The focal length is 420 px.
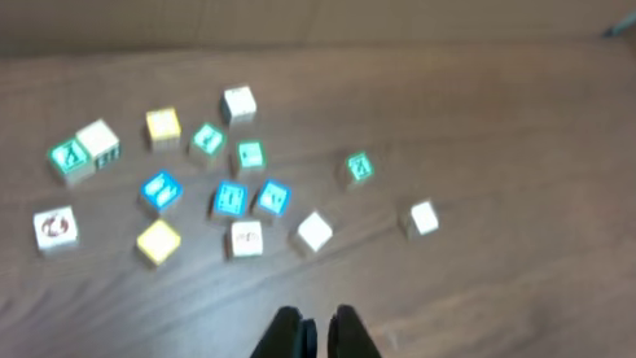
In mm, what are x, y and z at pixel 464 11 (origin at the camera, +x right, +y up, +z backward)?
(215, 247, -625)

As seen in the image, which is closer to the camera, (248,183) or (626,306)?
(248,183)

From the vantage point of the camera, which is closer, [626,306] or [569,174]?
[626,306]

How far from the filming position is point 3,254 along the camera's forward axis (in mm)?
369

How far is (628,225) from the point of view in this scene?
0.68m

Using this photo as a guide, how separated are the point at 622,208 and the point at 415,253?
1.362ft

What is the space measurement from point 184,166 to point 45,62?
0.19m

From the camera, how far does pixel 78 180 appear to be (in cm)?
41.4

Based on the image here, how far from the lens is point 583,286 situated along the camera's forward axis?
60.1cm

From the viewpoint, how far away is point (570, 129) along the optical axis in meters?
0.72

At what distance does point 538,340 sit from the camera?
21.25 inches

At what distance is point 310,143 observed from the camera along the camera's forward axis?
0.53 m

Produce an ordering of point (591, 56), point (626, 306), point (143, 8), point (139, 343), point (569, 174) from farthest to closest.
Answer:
point (591, 56)
point (569, 174)
point (626, 306)
point (143, 8)
point (139, 343)

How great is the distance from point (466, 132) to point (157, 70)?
0.44 meters

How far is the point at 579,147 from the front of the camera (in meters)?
0.71

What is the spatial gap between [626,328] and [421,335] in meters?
0.34

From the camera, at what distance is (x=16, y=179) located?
39.5 centimetres

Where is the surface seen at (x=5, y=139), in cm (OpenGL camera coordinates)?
(-31.1, 3.9, -40.5)

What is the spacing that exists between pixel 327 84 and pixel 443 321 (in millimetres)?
334

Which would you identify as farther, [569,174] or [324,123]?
[569,174]

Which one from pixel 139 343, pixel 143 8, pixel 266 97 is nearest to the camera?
pixel 139 343

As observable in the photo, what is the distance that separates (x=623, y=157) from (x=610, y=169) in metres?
0.05

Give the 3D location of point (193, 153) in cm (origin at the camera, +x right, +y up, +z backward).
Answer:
(-13.7, 2.8, -45.8)
